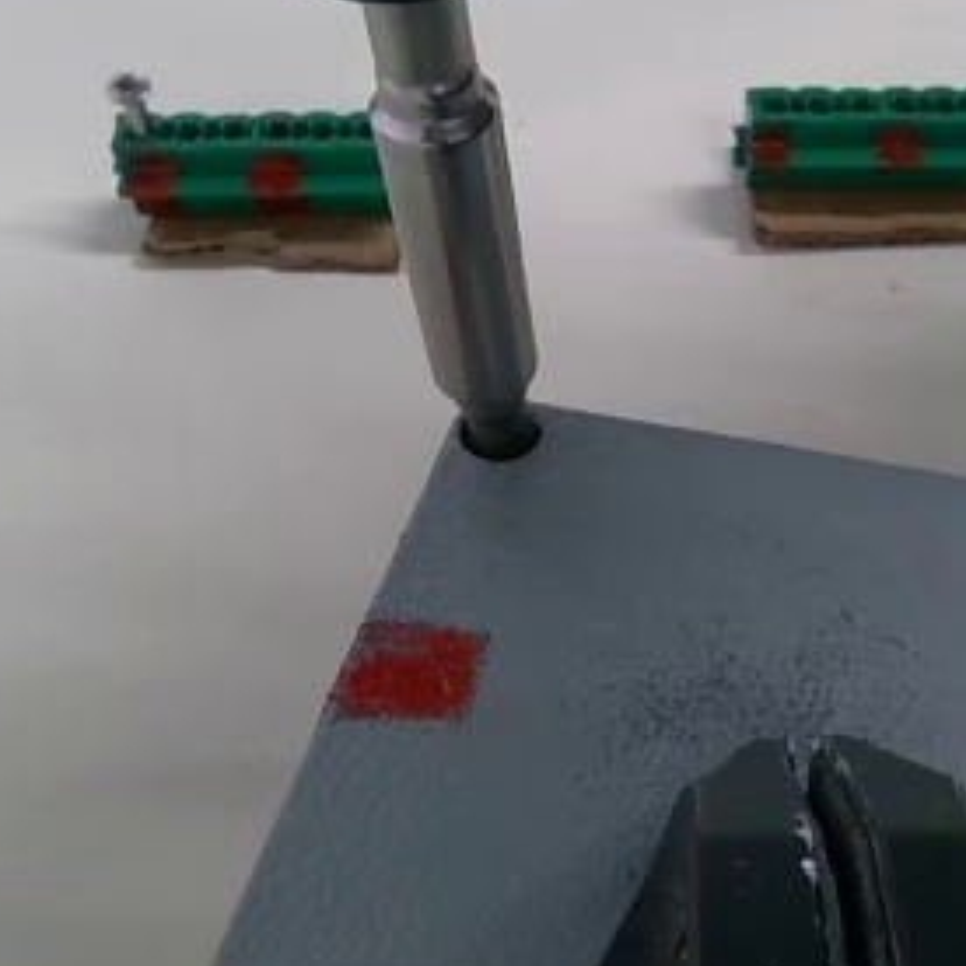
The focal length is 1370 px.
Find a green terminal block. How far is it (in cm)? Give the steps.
Pixel: (806, 138)
Opposite edges: (885, 87), (889, 185)
Span in the image = sqrt((889 - 885)^2 + (185 - 87)^2) = 98 px
Actual span ≈ 1.5 cm
Distance from the camera = focal length * actual span / span in the image = 1370 * 1.5 / 98 = 21.0 cm
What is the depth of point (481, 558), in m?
0.115
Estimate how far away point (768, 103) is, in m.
0.212
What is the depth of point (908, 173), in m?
0.212
